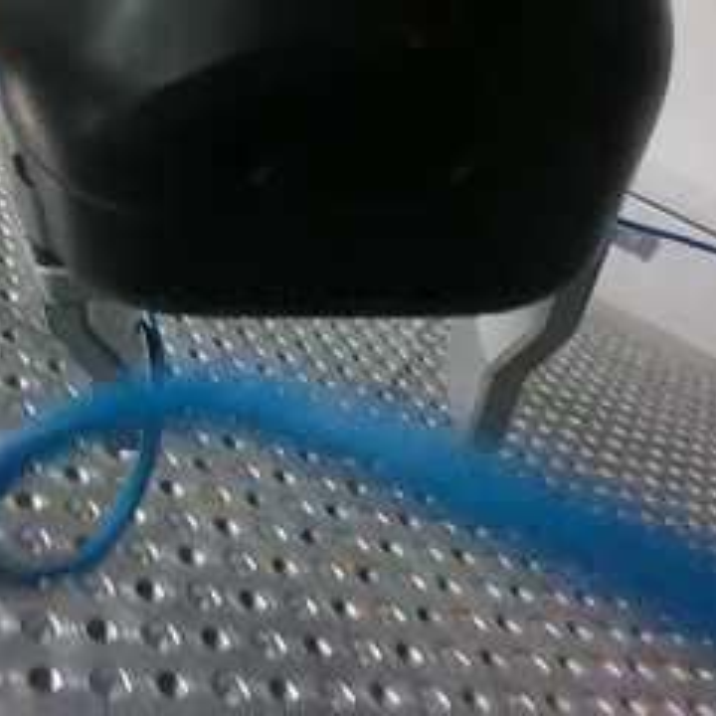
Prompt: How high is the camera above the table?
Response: 148 mm.

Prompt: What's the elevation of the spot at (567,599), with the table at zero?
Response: 0 mm.

